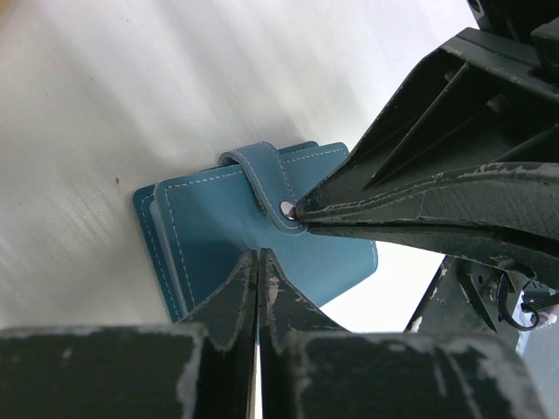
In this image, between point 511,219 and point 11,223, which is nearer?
point 511,219

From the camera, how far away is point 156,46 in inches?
6.22

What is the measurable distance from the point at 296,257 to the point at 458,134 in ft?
0.262

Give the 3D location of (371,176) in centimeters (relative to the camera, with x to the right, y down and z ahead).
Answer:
(3.2, -1.2, 13.4)

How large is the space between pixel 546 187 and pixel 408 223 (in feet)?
0.160

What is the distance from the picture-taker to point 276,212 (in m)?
0.152

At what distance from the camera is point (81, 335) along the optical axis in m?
0.032

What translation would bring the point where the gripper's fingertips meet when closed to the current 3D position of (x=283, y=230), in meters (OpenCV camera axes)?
(0.010, -0.010, 0.004)

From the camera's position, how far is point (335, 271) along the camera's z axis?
0.178m

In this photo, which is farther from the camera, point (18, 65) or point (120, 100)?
point (120, 100)

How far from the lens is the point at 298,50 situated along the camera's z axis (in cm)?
20.9

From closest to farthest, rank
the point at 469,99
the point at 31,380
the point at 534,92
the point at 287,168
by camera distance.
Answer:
1. the point at 31,380
2. the point at 534,92
3. the point at 469,99
4. the point at 287,168

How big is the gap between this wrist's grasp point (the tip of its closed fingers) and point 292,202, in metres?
0.028

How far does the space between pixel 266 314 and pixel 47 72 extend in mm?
118

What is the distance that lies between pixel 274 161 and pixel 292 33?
90mm

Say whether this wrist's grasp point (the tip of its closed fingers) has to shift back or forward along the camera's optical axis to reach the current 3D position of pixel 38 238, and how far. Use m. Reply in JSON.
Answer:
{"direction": "back", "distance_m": 0.025}

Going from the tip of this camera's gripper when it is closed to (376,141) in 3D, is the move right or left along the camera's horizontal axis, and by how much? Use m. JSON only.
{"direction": "right", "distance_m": 0.045}

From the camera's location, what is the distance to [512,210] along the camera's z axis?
83 mm

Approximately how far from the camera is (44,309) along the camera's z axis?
0.123 meters

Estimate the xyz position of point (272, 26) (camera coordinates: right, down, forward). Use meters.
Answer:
(-0.004, -0.097, 0.199)

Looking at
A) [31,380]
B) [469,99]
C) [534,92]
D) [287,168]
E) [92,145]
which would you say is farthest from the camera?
[287,168]

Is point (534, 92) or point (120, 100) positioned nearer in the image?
point (534, 92)

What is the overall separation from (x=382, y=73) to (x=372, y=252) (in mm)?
130

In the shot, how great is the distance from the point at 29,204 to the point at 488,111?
0.487 feet

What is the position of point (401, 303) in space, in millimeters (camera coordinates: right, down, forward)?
(76, 59, 239)

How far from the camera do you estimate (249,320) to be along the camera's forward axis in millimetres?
81

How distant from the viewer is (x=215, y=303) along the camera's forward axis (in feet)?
0.294
